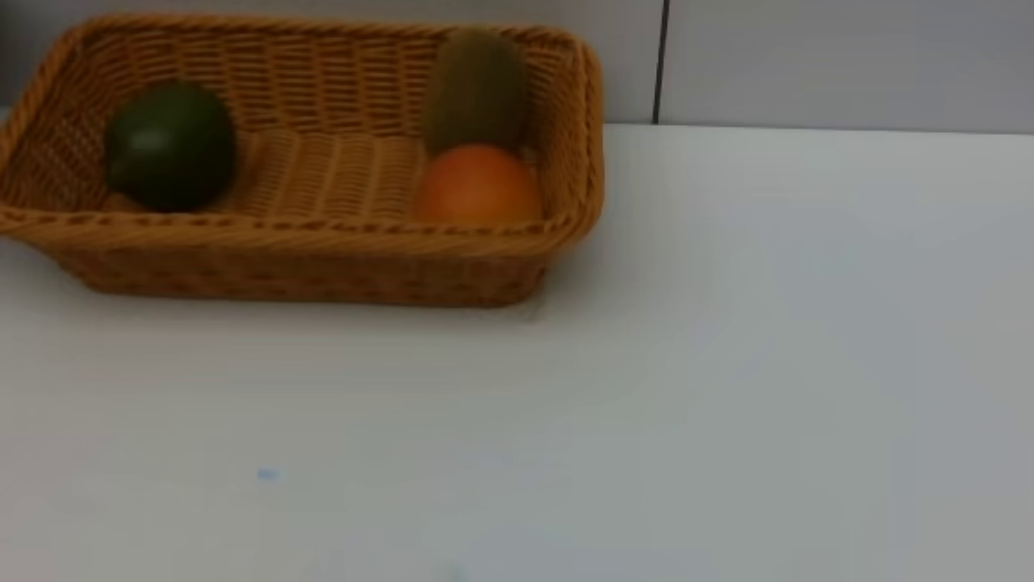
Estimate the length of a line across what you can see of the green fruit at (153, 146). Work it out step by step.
True size ≈ 6.6 cm
Edges: (106, 146), (237, 146)
Size in the image = 237 − 106 = 131 px
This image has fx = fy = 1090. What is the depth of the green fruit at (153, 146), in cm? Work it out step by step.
Distance from the camera = focal length × true size ÷ size in the image = 1090 × 6.6 ÷ 131 = 54.9 cm
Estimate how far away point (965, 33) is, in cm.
66.3
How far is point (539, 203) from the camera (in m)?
0.592
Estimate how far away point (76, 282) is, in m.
0.566
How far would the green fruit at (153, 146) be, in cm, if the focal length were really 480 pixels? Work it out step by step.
Distance from the camera = focal length × true size ÷ size in the image = 480 × 6.6 ÷ 131 = 24.2 cm
